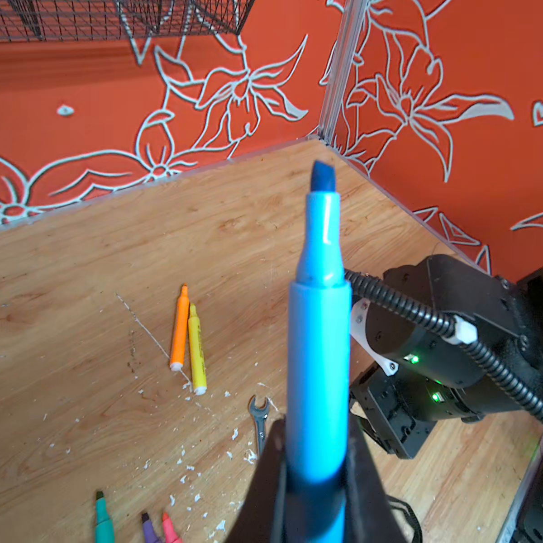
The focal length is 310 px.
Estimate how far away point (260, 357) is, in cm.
42.0
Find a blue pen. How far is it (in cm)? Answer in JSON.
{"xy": [318, 342], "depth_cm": 6.7}
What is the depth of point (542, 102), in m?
0.51
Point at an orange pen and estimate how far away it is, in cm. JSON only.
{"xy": [179, 338], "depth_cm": 40.1}
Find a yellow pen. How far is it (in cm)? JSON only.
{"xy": [197, 363], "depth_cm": 38.6}
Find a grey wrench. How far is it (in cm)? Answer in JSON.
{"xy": [258, 412], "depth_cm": 37.4}
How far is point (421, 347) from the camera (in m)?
0.17
